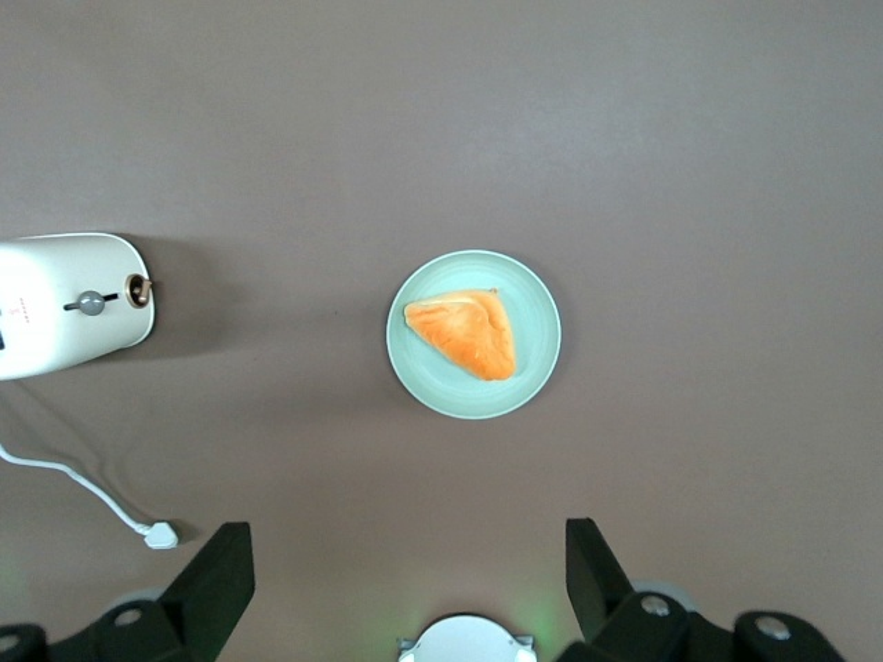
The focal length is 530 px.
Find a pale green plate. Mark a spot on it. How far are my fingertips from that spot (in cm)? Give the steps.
Where the fingertips would meet: pixel (414, 514), depth: about 15.5 cm
Pale green plate: pixel (433, 379), depth: about 63.5 cm
Forward = object depth - fingertip depth = 63.5 - 15.5 = 48.0 cm
Right of the fingertips: about -0.7 cm
Down from the fingertips: about 0.4 cm
Distance = sqrt(forward^2 + right^2 + down^2) = sqrt(48.0^2 + (-0.7)^2 + 0.4^2) = 48.0 cm
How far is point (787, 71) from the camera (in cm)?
55.6
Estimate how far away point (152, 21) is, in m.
0.57
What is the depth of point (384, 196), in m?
0.60
